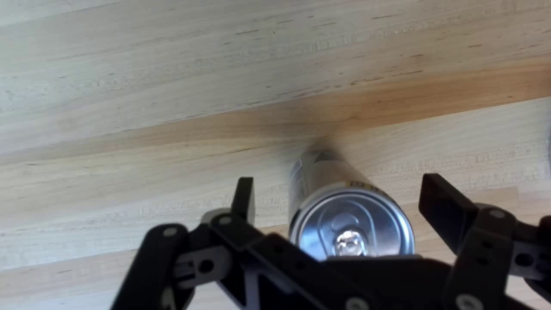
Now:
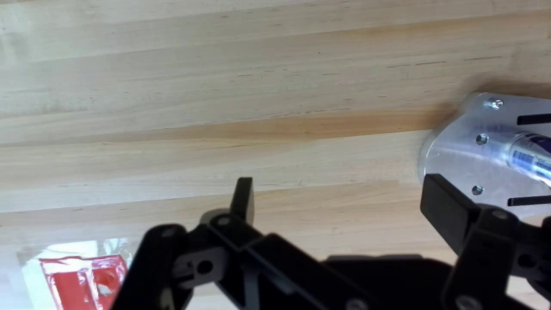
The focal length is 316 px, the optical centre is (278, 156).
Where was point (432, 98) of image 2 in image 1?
out of view
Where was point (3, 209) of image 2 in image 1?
out of view
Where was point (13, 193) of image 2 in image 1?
out of view
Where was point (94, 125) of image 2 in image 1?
[13, 136]
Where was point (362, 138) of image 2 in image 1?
[449, 119]
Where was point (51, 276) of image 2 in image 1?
out of view
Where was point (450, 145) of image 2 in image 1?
out of view
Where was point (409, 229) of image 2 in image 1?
hidden
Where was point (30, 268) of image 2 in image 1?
out of view
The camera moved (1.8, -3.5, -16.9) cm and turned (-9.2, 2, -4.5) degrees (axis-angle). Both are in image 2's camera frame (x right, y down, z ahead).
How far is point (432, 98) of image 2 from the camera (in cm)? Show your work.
In image 1: out of view, so can't triangulate
Depth by eye ≈ 39.8 cm
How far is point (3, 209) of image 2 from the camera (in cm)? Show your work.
In image 1: out of view, so can't triangulate
Depth by eye ≈ 44.9 cm
